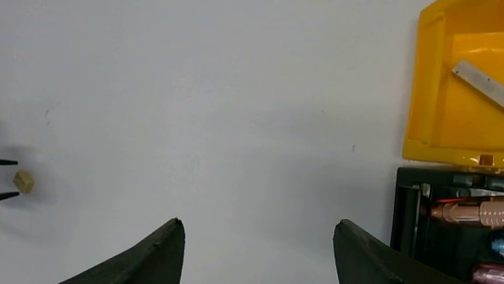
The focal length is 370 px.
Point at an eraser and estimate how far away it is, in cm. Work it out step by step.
Pixel: (23, 180)
Opposite edges: (18, 171), (29, 192)
Size in pixels = √((29 - 18)² + (192 - 171)²) = 24 px
Physical size ≈ 3.9 cm
Distance = focal length · physical size / size in pixels = 370 · 3.9 / 24 = 60.1 cm
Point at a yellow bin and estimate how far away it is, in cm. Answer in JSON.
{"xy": [412, 113], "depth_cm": 28.4}
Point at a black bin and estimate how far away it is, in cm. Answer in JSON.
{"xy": [406, 225], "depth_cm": 28.2}
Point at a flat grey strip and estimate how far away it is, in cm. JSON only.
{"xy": [486, 85], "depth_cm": 27.7}
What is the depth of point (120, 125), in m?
0.479
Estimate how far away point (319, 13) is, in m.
0.356
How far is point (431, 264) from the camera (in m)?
0.309
